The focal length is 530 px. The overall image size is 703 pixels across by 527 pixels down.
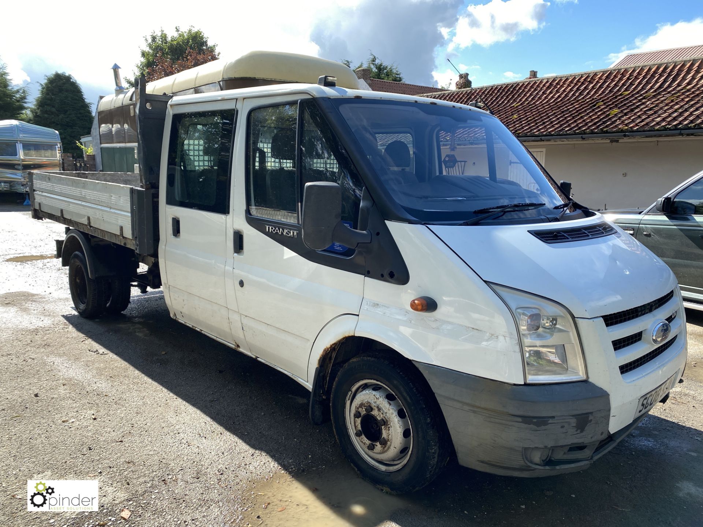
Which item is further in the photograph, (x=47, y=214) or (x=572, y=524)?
(x=47, y=214)

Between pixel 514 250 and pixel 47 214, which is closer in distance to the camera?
pixel 514 250

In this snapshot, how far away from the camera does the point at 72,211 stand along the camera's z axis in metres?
6.30

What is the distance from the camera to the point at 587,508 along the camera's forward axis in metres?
3.03

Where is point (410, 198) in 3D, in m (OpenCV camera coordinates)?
(0.33, -0.36, 2.97)

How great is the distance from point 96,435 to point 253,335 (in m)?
1.31

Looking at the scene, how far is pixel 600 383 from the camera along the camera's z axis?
2.55 meters

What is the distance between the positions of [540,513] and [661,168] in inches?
495

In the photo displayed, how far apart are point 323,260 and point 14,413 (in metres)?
2.83

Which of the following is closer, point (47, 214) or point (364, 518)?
point (364, 518)

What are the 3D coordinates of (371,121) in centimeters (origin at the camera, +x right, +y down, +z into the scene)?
(13, -88, 327)

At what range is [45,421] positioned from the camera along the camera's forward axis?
398 cm

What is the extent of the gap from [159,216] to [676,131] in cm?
1168

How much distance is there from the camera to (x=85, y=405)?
13.9ft

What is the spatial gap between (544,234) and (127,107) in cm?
951

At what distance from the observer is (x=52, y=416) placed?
4.05 meters

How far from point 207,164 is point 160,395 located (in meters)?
1.98

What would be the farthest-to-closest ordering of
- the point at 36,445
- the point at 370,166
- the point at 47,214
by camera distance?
the point at 47,214 > the point at 36,445 > the point at 370,166

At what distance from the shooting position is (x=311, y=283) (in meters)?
3.32

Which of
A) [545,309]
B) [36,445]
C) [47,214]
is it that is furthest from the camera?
[47,214]

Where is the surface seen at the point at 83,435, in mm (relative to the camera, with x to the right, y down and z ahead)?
(-1913, 1229, 3779)

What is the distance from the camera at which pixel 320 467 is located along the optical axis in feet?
11.3

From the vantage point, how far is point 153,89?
7.26 metres
